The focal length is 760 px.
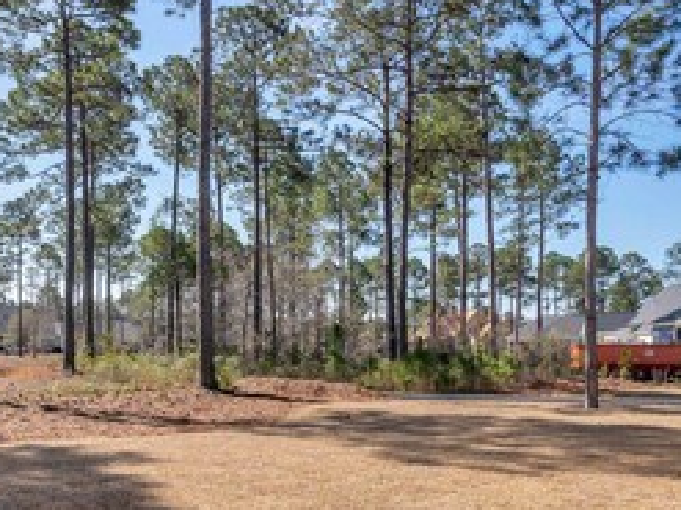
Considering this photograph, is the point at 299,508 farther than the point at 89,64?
No

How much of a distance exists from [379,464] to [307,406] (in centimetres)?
574

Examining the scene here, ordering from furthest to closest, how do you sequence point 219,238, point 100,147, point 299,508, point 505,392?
1. point 219,238
2. point 100,147
3. point 505,392
4. point 299,508

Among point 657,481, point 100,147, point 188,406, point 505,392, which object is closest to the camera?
point 657,481

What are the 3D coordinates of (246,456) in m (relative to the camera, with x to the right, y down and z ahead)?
(-0.93, 1.95, 7.13)

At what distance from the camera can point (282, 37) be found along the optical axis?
17573 millimetres

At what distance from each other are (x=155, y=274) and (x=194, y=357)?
62.7 feet

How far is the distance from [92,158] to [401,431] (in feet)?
57.9

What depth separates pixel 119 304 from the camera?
2321 inches

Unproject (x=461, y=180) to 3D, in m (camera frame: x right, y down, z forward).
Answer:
(3.62, -2.24, 25.38)

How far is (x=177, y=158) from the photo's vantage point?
2574 cm

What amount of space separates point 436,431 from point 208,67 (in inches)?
317

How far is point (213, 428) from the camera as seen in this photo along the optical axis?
30.9 feet

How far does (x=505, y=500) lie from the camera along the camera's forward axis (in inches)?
218

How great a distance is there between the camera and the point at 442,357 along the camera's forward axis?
18543 millimetres

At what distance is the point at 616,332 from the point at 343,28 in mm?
40868

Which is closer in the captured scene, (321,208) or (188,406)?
(188,406)

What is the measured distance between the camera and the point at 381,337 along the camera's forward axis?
28.4m

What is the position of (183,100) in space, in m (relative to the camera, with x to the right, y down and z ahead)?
(-5.02, -4.73, 23.79)

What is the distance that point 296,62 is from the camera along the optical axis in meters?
18.6

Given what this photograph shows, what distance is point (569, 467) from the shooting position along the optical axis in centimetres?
707

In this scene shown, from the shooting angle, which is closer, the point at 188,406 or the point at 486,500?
the point at 486,500

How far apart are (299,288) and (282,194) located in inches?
293
